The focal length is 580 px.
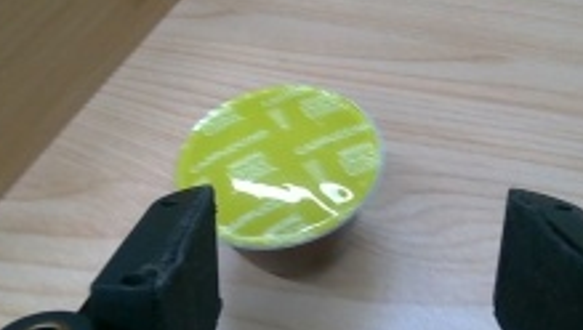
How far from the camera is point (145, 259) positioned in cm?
7.8

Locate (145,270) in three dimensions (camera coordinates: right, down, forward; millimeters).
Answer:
(-19, 14, 75)

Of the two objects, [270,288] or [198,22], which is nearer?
[270,288]

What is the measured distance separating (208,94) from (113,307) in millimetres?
159

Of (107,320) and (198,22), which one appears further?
(198,22)

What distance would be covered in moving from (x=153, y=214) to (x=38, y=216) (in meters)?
0.119

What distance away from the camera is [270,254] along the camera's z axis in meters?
0.172

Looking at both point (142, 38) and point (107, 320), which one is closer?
point (107, 320)

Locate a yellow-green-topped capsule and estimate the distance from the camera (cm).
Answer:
[280,163], 14.7 cm

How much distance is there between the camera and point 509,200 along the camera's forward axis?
0.097 meters

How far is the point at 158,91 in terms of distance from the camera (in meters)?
0.228

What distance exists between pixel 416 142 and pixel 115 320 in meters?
0.140

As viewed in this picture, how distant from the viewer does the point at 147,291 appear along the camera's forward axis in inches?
2.75

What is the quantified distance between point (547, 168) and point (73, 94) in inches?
6.67

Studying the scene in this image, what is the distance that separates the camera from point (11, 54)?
19.4 centimetres

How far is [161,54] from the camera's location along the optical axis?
243 millimetres

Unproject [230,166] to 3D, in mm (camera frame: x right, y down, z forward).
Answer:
(-15, 1, 149)

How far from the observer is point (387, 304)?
0.514ft
